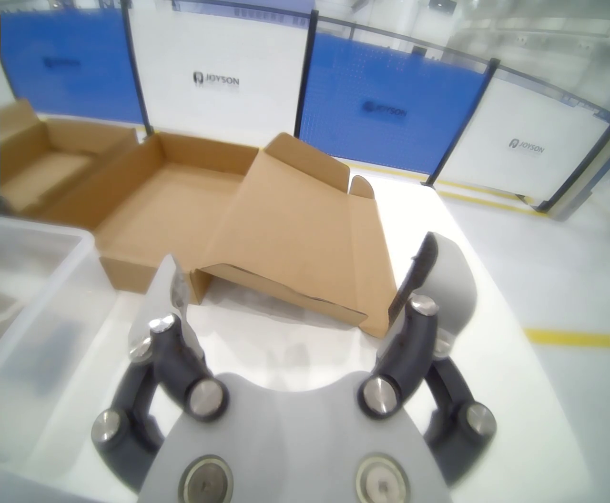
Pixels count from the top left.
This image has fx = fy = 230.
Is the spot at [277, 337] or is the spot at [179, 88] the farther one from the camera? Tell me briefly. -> The farther one is the spot at [179, 88].
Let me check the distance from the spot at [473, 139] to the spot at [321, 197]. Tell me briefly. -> Approximately 268 cm.
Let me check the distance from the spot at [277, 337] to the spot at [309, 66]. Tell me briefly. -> approx 225 cm
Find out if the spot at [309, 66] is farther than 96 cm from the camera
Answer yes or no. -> yes
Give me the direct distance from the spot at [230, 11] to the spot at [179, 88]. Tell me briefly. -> ~78 cm
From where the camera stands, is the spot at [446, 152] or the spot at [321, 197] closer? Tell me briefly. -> Going with the spot at [321, 197].
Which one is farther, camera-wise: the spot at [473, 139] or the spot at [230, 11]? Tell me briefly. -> I think the spot at [473, 139].
